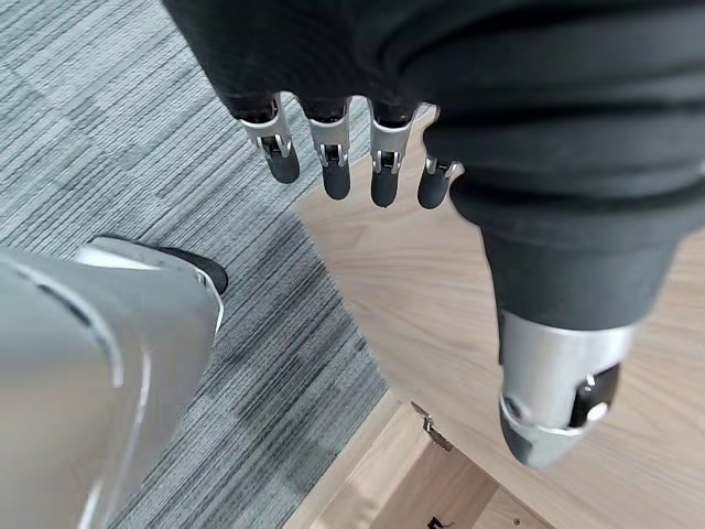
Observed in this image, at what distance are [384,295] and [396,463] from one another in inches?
15.43

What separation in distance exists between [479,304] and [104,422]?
0.245 m

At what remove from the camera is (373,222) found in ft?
1.119

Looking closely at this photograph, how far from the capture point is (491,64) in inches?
1.86

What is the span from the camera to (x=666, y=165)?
46 millimetres

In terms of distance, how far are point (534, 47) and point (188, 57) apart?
62.8cm

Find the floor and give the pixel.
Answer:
[121, 133]

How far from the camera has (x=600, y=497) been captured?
0.274m

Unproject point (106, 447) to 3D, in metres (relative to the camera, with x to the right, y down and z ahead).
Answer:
(-0.130, 0.084, 0.176)

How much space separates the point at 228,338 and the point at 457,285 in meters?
0.428

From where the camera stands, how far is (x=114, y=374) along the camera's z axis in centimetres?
17.9

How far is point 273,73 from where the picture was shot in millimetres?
75

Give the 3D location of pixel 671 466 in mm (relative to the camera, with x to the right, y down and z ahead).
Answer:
(177, 104, 196)

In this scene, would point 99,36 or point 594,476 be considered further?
point 99,36

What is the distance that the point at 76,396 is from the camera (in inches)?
6.01

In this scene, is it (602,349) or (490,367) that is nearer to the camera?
(602,349)

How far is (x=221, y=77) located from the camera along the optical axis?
8.2 centimetres
